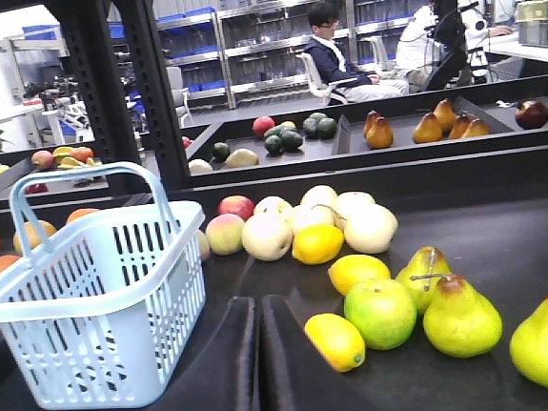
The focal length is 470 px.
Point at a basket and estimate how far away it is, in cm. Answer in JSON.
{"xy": [98, 305], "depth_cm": 43.8}
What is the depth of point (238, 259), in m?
0.830
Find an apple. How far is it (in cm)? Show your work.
Location: (266, 234)
Edges: (249, 218), (284, 253)
Apparent span = √((284 - 249)² + (253 - 218)²) = 49 px
Real span ≈ 8.3 cm
Depth = focal length · real span / apparent span = 470 · 8.3 / 49 = 79.6 cm
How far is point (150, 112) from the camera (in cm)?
101.0
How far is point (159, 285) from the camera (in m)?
0.481
